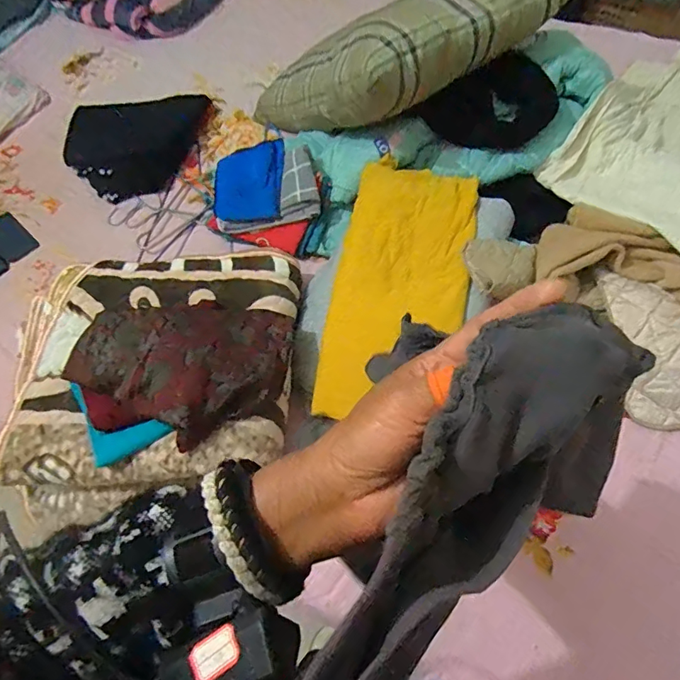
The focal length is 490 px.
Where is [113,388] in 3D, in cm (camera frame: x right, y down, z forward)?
(-37.1, 8.0, 80.2)

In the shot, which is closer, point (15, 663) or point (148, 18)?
point (15, 663)

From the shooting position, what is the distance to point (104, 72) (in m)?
1.396

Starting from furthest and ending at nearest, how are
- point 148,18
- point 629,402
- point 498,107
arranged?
point 148,18 > point 498,107 > point 629,402

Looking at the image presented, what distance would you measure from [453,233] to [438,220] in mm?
44

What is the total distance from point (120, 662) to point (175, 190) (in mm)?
1154

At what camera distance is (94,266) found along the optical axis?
3.415ft

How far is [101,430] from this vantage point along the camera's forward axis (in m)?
0.835

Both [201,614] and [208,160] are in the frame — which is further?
[208,160]

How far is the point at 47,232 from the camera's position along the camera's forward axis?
1172 mm

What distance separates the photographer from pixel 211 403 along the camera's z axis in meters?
0.800

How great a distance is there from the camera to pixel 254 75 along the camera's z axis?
5.360 feet

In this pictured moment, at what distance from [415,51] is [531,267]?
0.460 meters

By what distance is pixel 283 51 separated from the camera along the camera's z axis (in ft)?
5.405

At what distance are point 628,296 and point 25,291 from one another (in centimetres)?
132.9

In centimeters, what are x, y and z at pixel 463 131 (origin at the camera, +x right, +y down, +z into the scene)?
(28.0, -47.5, 111.8)

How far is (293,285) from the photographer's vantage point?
3.317ft

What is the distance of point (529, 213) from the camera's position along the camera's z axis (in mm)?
1109

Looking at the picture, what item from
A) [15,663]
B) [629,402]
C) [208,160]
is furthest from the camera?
[208,160]

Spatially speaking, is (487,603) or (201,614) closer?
(201,614)

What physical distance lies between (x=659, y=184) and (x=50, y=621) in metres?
1.208

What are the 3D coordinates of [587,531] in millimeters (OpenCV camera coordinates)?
(432, 333, 857)

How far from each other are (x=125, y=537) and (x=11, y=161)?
135.9cm
